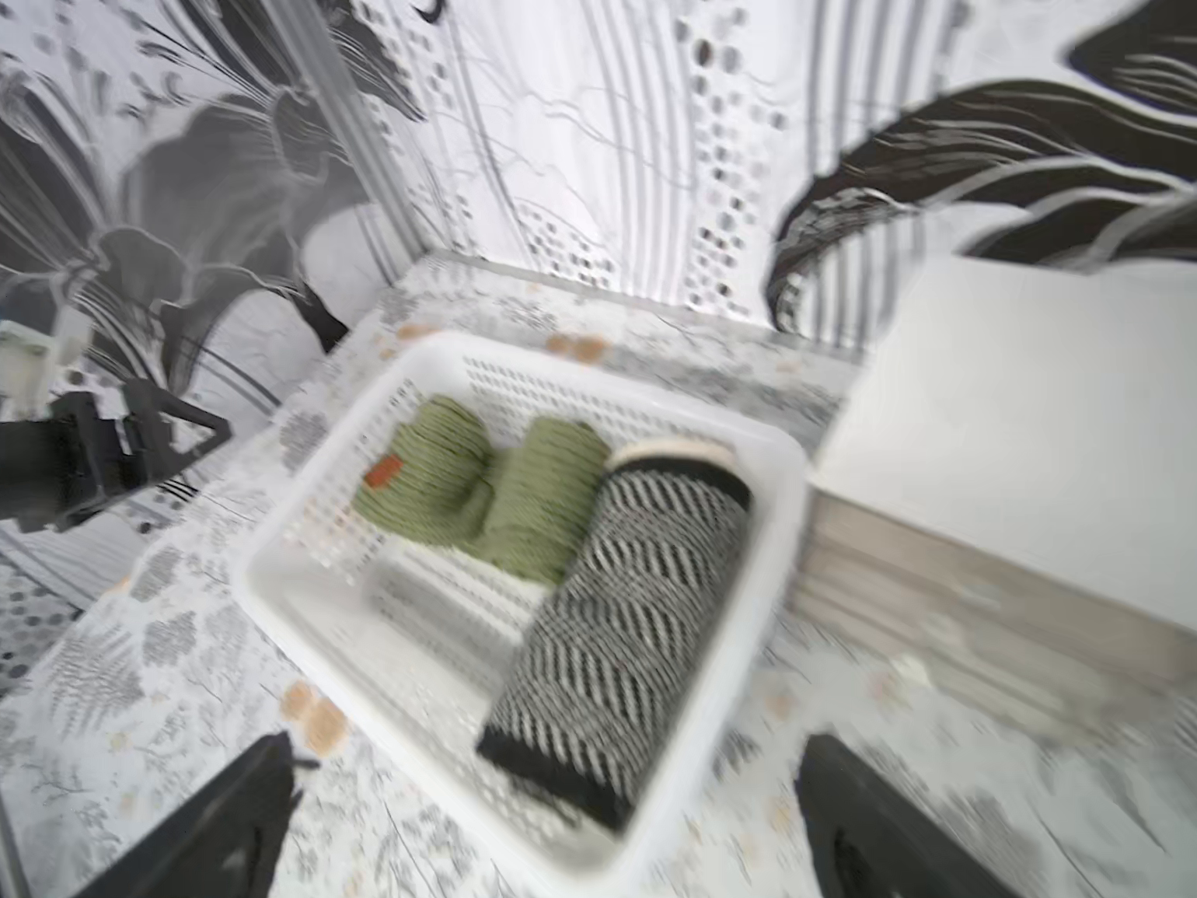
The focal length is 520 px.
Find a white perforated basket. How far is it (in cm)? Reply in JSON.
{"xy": [399, 620], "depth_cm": 45.7}
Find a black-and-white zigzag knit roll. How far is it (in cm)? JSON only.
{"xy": [586, 707], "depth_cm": 26.6}
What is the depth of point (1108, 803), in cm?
26.8
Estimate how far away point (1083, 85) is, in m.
0.28
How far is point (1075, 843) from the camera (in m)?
0.26
